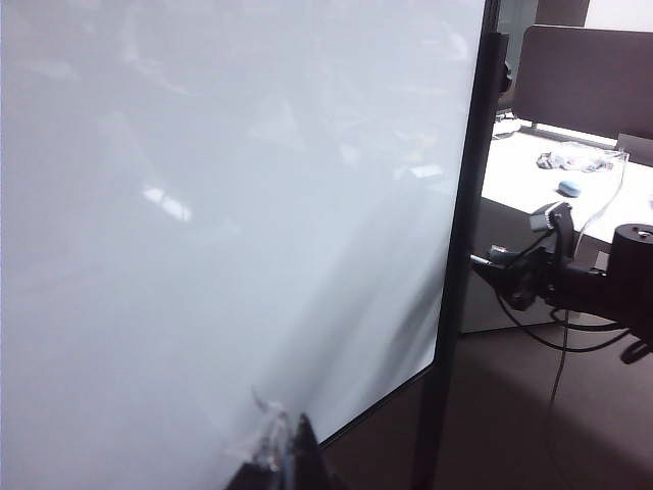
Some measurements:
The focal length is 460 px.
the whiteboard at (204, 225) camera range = 0.37 m
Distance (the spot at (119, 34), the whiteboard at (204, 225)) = 0.14 m
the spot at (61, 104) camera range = 0.27 m
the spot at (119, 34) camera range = 0.28 m
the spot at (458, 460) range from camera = 1.34 m
